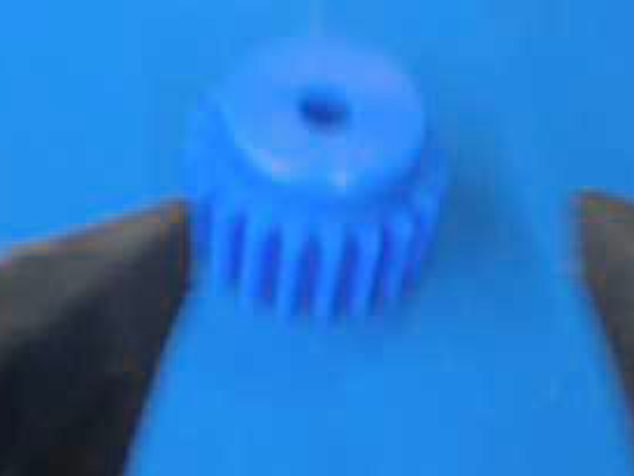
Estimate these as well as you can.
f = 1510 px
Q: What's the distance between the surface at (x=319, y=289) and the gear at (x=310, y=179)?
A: 0.033m.
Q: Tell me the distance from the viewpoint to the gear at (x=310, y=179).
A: 0.342m.
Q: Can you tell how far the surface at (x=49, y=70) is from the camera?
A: 0.413m.
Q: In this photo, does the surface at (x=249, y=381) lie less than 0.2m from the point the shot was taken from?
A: No.
